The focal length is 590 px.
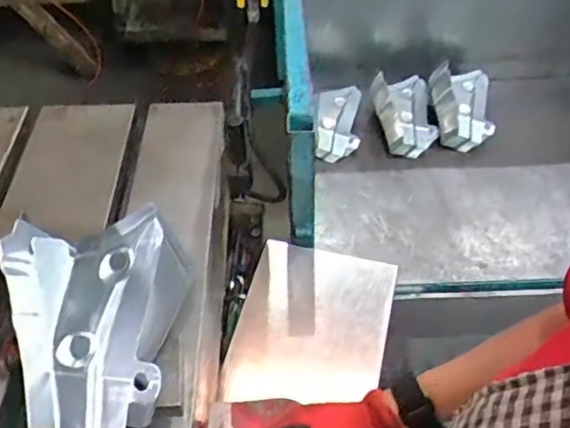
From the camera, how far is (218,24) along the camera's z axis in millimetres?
2693

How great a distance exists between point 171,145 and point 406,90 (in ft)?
2.295

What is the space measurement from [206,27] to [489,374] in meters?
2.573

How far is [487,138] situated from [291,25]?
1.767ft

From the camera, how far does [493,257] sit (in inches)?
45.82

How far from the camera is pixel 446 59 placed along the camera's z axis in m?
1.391

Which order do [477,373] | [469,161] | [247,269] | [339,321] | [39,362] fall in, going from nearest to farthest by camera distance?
[477,373]
[39,362]
[339,321]
[247,269]
[469,161]

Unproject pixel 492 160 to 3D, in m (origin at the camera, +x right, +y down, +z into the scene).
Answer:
(0.471, -0.122, 1.336)

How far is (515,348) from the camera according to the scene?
472mm

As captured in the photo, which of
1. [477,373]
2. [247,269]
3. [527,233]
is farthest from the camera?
[527,233]

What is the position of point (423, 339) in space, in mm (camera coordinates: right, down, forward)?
(307, 277, 1304)

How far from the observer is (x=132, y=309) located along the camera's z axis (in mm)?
559

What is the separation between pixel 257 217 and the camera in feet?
3.685

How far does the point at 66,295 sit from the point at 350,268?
0.488 m

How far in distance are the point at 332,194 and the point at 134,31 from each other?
1.767 meters

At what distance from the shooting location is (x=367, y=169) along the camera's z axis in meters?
1.343

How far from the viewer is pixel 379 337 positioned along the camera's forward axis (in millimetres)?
900

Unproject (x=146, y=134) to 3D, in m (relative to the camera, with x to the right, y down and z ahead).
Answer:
(-0.210, -0.121, 0.890)

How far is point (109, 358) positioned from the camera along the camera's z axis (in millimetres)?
544

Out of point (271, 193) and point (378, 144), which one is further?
point (378, 144)

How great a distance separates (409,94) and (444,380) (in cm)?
101.6

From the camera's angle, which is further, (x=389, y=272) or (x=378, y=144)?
(x=378, y=144)

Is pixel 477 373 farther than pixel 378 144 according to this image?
No
